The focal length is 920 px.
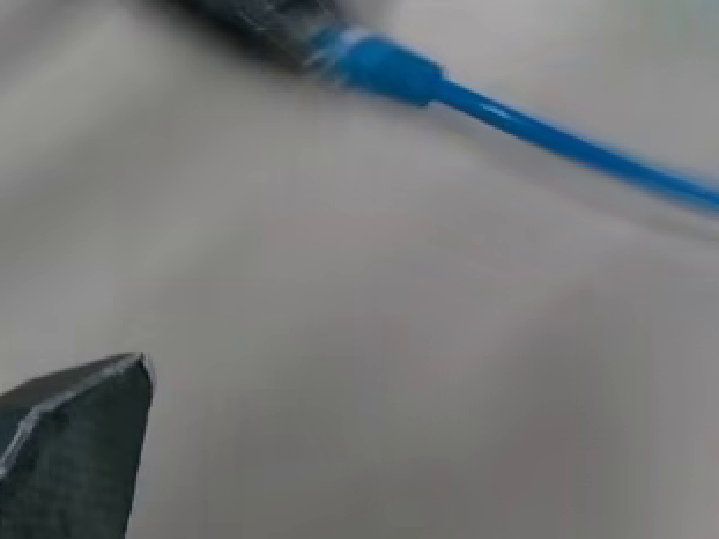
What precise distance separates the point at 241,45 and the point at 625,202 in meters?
0.092

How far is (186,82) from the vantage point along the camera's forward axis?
206 millimetres

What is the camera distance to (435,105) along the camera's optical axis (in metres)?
0.200

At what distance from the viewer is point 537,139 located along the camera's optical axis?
0.193 metres

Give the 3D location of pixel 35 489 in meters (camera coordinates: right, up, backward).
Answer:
(-0.026, -0.017, -0.073)

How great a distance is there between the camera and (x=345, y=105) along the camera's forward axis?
0.200 m

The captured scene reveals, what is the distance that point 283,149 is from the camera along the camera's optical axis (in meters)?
0.193

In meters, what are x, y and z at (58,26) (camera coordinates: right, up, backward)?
(-0.070, 0.057, -0.216)

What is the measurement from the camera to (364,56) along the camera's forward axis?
0.201 meters

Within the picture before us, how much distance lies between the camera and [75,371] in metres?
0.092

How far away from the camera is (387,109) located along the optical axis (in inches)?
7.83

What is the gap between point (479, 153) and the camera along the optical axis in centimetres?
19.1

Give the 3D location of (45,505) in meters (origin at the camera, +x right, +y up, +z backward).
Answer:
(-0.025, -0.019, -0.074)
